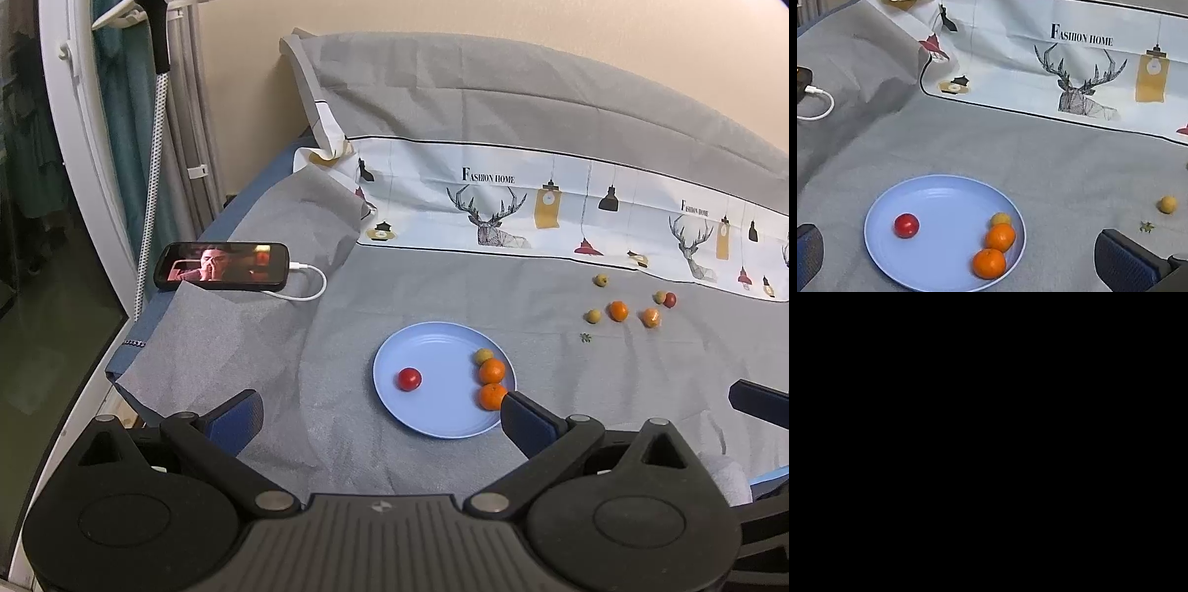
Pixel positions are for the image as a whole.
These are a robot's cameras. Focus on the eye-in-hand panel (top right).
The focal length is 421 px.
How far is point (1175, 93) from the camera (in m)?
0.765
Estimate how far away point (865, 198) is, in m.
0.559
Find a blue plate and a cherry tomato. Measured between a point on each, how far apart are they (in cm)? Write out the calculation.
Blue plate: at (931, 198), depth ≈ 56.8 cm
Cherry tomato: at (905, 225), depth ≈ 50.6 cm
Gap across the image ≈ 3.7 cm
Depth gap = 56.8 - 50.6 = 6.2 cm
Total distance = √(gap across the image² + depth gap²) = √(3.7² + 6.2²) = 7.2 cm
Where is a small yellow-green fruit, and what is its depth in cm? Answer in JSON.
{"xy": [999, 219], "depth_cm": 52.7}
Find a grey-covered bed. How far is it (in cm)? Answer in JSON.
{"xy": [1077, 160], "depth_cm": 65.8}
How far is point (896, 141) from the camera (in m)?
0.674
